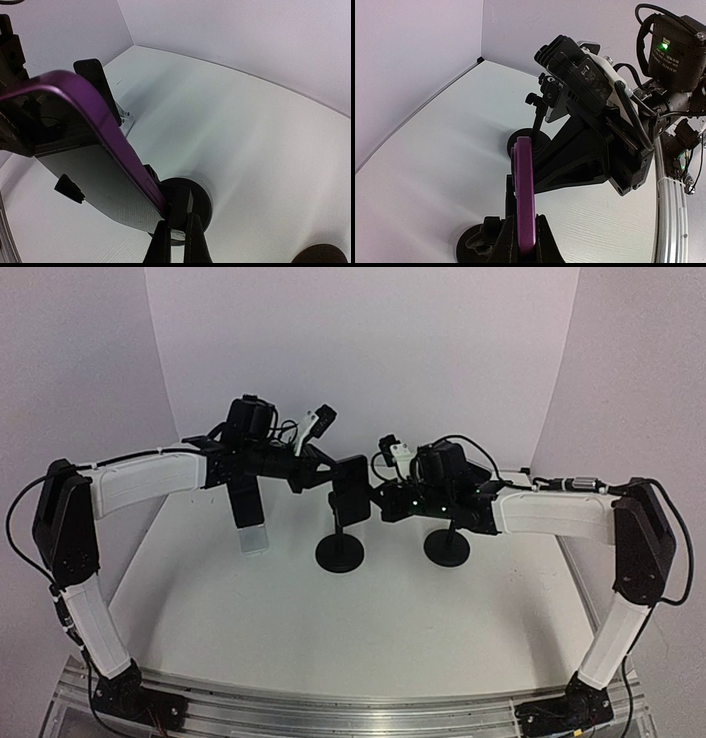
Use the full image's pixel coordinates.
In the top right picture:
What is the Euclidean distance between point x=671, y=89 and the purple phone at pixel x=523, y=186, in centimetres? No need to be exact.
It's about 16cm.
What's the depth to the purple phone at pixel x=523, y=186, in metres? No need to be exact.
The camera is 0.08m from the purple phone at pixel x=523, y=186.
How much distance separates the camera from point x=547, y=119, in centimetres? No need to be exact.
Approximately 32cm.
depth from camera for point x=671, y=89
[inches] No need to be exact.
The camera is 5in from point x=671, y=89.
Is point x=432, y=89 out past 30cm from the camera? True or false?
True.
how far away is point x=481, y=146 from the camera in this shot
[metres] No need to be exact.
The depth is 0.44m.
